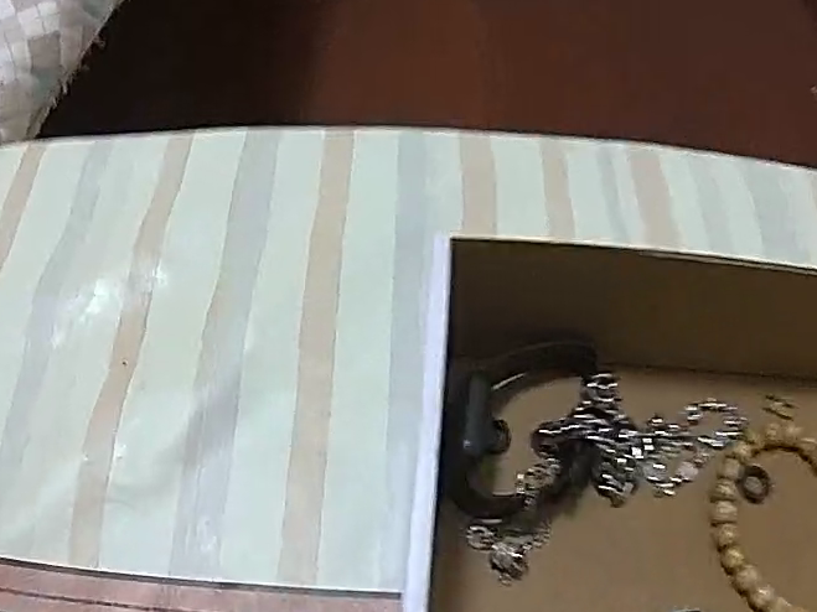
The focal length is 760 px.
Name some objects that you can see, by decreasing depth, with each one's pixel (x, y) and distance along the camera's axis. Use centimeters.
- silver metal chain: [665, 456]; 26.5 cm
- black wristwatch: [474, 431]; 24.1 cm

